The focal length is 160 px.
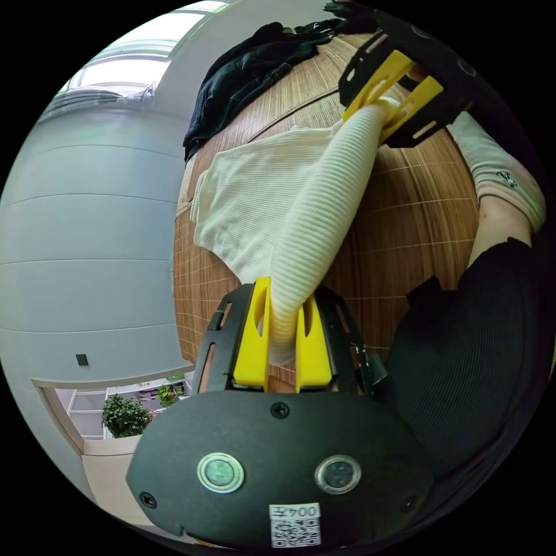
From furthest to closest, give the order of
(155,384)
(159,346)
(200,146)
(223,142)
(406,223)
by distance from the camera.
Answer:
(155,384)
(159,346)
(200,146)
(223,142)
(406,223)

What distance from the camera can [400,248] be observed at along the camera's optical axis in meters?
0.30

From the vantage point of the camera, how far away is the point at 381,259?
1.064 ft

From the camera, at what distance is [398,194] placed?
28.3 centimetres

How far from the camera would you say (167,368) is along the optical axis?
175.7 cm

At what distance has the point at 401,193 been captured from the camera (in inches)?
11.00

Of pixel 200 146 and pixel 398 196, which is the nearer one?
pixel 398 196

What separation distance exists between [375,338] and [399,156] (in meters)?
0.45

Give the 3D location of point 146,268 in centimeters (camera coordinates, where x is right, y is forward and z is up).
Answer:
(-171.9, 164.9, 19.3)

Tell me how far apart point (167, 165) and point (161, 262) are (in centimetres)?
143.0

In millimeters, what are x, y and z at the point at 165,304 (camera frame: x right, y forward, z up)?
(-1523, 1827, -278)

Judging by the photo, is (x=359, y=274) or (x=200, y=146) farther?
(x=200, y=146)

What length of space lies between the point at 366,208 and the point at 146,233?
238.3 centimetres

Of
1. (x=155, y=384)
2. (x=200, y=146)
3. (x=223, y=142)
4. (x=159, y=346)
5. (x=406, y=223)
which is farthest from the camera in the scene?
(x=155, y=384)

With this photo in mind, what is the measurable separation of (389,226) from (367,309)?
196mm

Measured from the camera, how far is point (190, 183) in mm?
1049

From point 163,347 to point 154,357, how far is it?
0.608 ft

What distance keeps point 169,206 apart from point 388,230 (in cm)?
251.0

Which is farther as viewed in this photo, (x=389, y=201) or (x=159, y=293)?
(x=159, y=293)

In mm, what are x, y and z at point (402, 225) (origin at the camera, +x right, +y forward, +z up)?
(265, 289, 128)

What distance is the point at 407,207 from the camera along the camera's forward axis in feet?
0.90

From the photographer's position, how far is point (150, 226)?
164.8cm

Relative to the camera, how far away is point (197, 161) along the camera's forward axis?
1.02 metres
